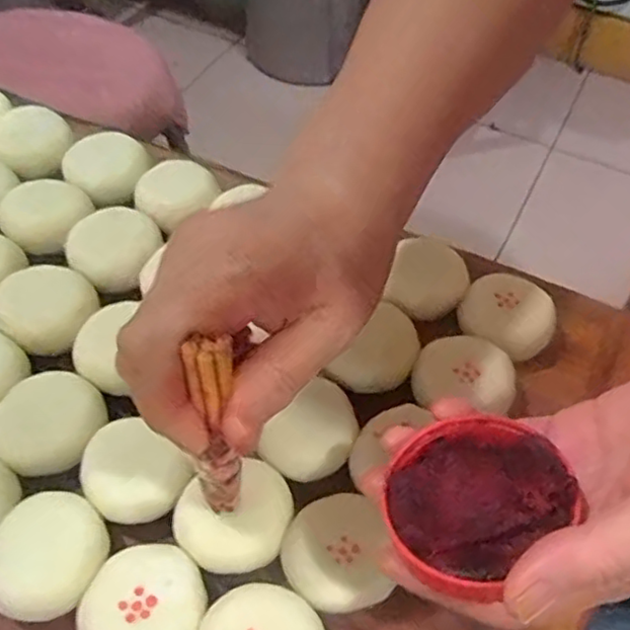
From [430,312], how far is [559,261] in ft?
4.711

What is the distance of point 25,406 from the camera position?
31.5cm

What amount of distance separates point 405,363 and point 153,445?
129 millimetres

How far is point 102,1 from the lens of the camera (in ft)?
5.163

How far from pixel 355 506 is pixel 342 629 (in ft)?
0.168

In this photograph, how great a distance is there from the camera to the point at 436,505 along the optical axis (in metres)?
0.237

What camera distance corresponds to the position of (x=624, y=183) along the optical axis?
1.651 meters

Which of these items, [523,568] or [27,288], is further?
[27,288]

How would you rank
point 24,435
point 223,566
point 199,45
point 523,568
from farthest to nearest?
1. point 199,45
2. point 24,435
3. point 223,566
4. point 523,568

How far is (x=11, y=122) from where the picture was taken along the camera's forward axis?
0.438 metres

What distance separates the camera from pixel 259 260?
22.1 cm

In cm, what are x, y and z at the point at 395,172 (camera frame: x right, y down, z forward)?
(3.3, -5.7, 27.7)

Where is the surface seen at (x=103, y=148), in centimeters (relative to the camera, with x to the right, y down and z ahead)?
(-12.8, -10.1, 42.7)

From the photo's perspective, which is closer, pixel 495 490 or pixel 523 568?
pixel 523 568

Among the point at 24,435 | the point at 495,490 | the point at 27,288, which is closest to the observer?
the point at 495,490

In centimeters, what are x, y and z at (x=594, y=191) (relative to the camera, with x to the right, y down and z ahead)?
(69.3, -30.3, 166.3)

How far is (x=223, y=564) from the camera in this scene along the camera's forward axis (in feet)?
0.898

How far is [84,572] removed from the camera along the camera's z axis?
274 mm

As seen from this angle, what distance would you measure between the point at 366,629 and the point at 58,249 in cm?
26.6

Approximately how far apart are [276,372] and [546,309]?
182 millimetres

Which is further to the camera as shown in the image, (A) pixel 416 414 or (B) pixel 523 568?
(A) pixel 416 414

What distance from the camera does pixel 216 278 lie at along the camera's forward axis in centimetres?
21.4

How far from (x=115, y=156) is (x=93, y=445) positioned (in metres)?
0.196
